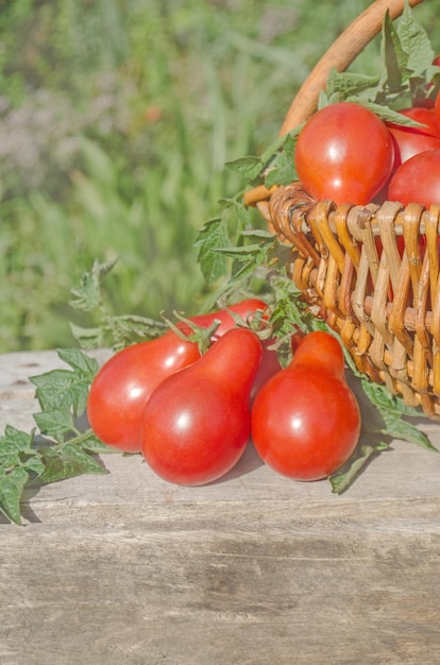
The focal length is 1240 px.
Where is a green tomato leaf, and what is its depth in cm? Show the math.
Location: (393, 57)
Edge pixels: (387, 10), (398, 92)
Apparent size = sqrt((398 - 387)^2 + (92 - 10)^2) = 83 px
True size ≈ 4.3 cm
Depth = focal length * true size / apparent size = 1240 * 4.3 / 83 = 64.2 cm
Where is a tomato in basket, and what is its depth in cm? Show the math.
Location: (344, 154)
Edge pixels: (336, 202), (353, 103)
Apparent size = sqrt((353 - 336)^2 + (202 - 103)^2) = 100 px
True size ≈ 4.9 cm
Depth = focal length * true size / apparent size = 1240 * 4.9 / 100 = 60.8 cm
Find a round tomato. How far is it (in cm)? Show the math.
Location: (203, 413)
Edge pixels: (164, 479), (250, 330)
Apparent size = sqrt((250 - 164)^2 + (479 - 330)^2) = 172 px
True size ≈ 8.2 cm
Depth = focal length * true size / apparent size = 1240 * 8.2 / 172 = 59.1 cm
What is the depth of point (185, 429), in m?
0.58
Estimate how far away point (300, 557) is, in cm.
57.9
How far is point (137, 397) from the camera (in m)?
0.62
